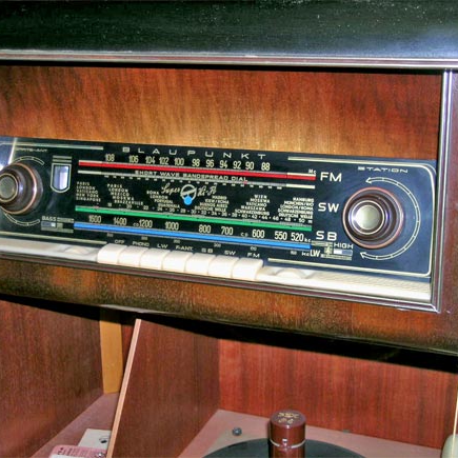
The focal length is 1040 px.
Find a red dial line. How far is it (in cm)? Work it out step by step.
Pixel: (199, 170)
Edges: (79, 163), (315, 178)
Size in pixels = sqrt((315 - 79)^2 + (178 - 163)^2) = 236 px
Real size: about 23.4 cm
Distance from the camera = focal length * real size / size in pixels = 1040 * 23.4 / 236 = 103.1 cm
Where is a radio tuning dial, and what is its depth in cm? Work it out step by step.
Pixel: (373, 218)
Edges: (361, 190), (384, 245)
Size in pixels = sqrt((384 - 361)^2 + (245 - 190)^2) = 60 px
Real size: about 5.8 cm
Distance from the camera = focal length * real size / size in pixels = 1040 * 5.8 / 60 = 100.5 cm
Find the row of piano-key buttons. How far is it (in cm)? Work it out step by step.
Pixel: (181, 261)
Edges: (99, 253), (257, 270)
Size in pixels = sqrt((257 - 99)^2 + (270 - 253)^2) = 159 px
Real size: about 16.0 cm
Distance from the camera = focal length * real size / size in pixels = 1040 * 16.0 / 159 = 104.7 cm
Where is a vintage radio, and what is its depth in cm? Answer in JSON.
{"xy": [208, 212], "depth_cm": 106.1}
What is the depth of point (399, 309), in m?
0.967
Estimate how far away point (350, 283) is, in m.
0.990
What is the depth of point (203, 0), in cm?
98.7
